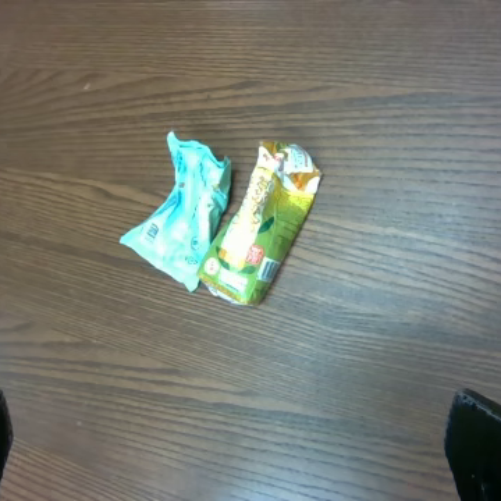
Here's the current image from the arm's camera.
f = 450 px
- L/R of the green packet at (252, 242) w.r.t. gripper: right
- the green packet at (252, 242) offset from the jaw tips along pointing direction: 26.4 cm
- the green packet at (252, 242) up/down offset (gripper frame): down by 7.7 cm
